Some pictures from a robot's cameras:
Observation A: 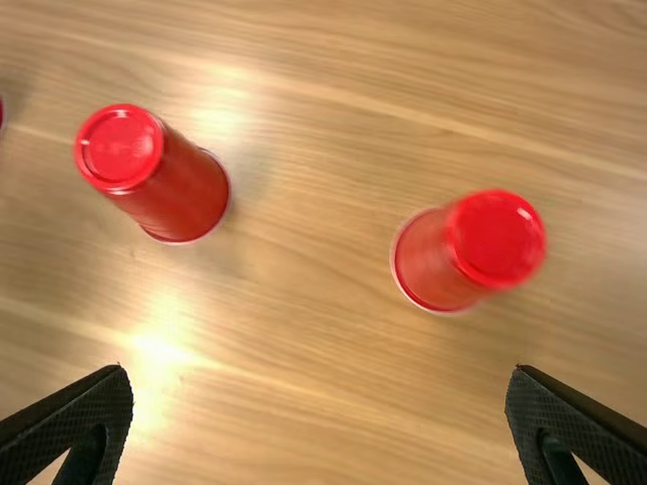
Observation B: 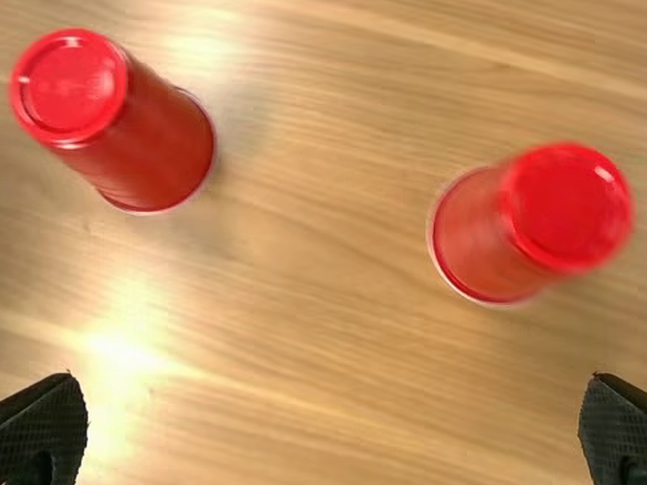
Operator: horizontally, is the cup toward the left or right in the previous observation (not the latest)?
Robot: left
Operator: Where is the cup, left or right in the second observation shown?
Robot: left
